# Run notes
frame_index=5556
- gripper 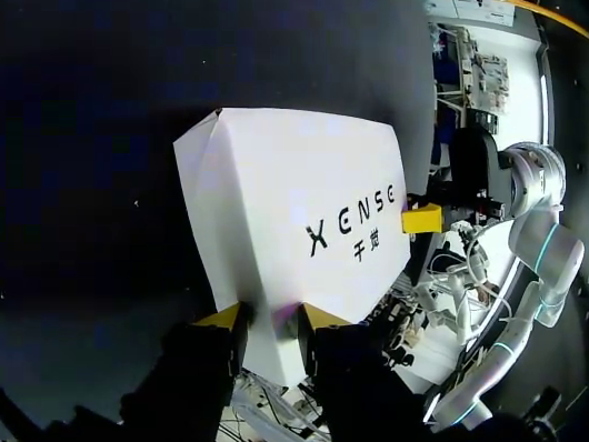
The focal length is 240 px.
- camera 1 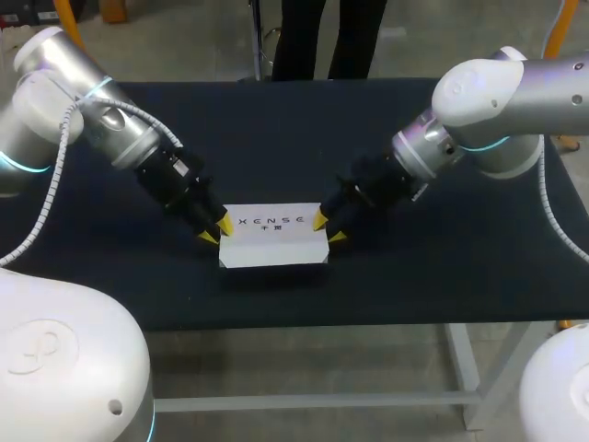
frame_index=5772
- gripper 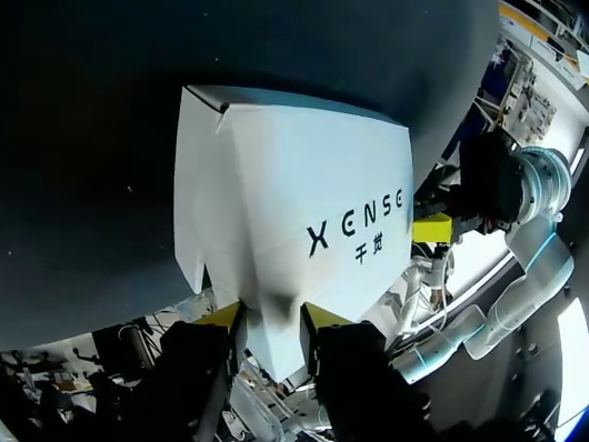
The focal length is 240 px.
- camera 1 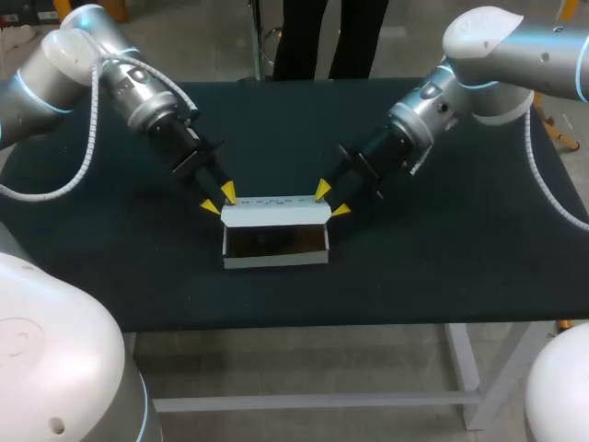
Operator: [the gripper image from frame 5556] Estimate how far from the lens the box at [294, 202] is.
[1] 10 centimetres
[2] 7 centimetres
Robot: [1] 10 centimetres
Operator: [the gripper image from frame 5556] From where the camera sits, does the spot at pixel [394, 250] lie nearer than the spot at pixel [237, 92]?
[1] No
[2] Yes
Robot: [1] No
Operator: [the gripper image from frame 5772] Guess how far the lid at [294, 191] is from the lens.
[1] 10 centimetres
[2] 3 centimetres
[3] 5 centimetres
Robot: [1] 10 centimetres
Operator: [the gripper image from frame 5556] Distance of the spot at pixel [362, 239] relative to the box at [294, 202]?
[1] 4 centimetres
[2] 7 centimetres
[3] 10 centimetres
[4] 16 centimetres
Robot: [2] 7 centimetres
